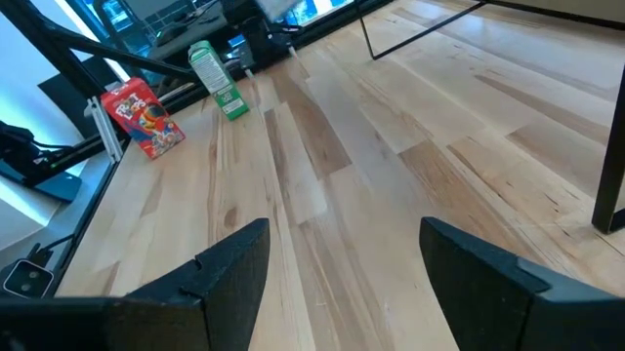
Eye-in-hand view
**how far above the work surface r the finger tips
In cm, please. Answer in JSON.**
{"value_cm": 13.9}

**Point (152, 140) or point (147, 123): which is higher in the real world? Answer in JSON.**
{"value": "point (147, 123)"}

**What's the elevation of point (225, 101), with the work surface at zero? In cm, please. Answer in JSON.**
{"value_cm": 3.6}

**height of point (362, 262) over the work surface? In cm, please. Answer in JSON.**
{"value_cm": 0.0}

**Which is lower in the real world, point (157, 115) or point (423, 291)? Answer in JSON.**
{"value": "point (423, 291)"}

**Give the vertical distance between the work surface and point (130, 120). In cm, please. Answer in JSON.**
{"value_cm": 7.9}

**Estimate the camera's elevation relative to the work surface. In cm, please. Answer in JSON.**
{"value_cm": 22.3}

